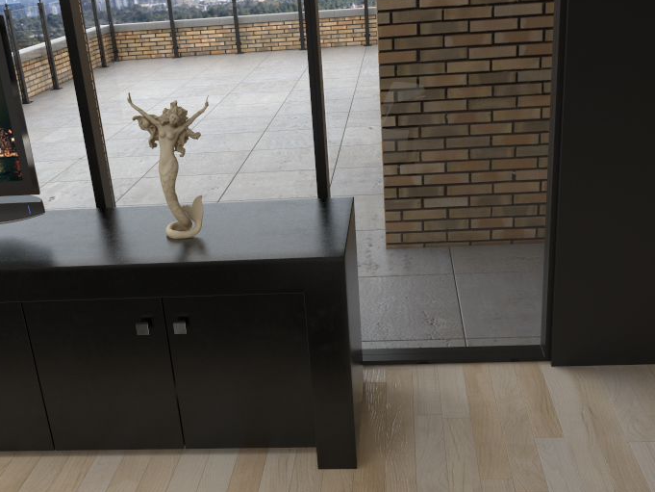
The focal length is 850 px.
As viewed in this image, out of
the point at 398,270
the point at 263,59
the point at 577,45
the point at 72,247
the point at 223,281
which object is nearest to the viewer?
the point at 223,281

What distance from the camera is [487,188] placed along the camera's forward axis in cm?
320

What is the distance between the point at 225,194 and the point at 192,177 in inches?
5.5

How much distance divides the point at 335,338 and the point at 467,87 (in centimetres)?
109

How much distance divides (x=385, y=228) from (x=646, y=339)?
108cm

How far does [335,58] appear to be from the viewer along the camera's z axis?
308 centimetres

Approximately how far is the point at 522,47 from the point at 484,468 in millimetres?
1448

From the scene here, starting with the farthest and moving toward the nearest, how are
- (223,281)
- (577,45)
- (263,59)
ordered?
1. (263,59)
2. (577,45)
3. (223,281)

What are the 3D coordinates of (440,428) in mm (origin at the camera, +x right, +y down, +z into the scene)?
(397, 638, 2930)

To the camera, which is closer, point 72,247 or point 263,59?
point 72,247

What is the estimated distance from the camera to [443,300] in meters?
3.36

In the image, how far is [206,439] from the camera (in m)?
2.84

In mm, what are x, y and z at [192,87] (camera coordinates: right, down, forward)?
(-492, -576, 3152)

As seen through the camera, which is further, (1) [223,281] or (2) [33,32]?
(2) [33,32]

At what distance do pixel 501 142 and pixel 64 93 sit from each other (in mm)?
1619

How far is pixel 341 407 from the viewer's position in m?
2.66

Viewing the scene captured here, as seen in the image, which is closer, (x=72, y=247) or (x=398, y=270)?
(x=72, y=247)

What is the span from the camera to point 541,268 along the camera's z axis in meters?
3.29

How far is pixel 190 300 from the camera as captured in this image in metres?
2.66

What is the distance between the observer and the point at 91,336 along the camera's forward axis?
2.73 m

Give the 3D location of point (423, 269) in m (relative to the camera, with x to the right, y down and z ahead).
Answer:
(0.38, 0.09, 3.32)

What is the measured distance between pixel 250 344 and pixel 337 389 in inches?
12.4

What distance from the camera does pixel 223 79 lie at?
3136 mm
